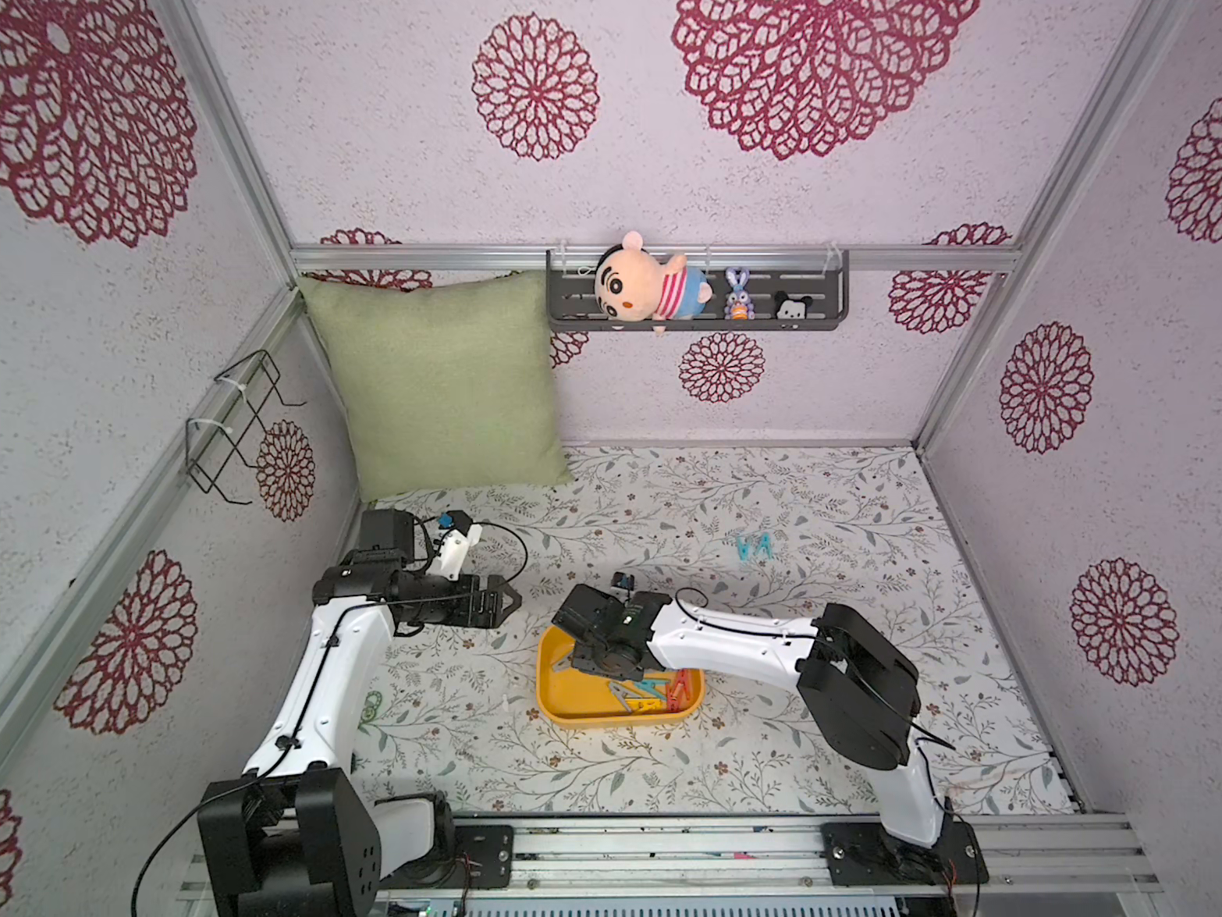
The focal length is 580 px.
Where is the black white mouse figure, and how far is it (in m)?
(787, 307), 0.937 m
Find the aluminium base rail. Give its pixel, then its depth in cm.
(867, 849), 75.5 cm
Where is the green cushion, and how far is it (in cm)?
(449, 386), 98.5 cm
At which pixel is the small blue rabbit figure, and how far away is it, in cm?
(740, 304), 92.1 cm
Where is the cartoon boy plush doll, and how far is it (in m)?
(633, 283), 0.861 m
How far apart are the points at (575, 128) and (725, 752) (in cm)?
92.2
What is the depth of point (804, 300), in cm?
94.8
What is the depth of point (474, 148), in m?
0.846
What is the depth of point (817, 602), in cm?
100.5
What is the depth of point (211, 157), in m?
0.796
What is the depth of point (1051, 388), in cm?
92.7
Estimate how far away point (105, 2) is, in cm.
63.2
